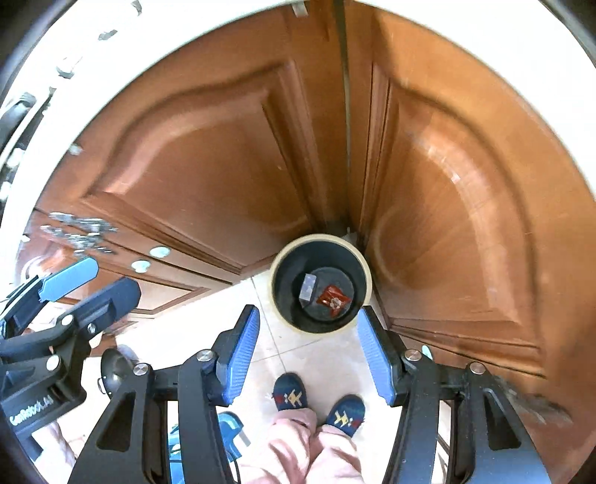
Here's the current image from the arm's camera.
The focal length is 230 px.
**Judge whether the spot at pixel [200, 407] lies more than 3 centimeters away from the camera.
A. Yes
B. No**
A. Yes

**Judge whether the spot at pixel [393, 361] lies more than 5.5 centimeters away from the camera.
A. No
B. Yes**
B. Yes

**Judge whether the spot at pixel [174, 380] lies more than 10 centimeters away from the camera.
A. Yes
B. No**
B. No

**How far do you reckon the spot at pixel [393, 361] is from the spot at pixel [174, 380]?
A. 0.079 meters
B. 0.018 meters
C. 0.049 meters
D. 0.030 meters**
A. 0.079 meters

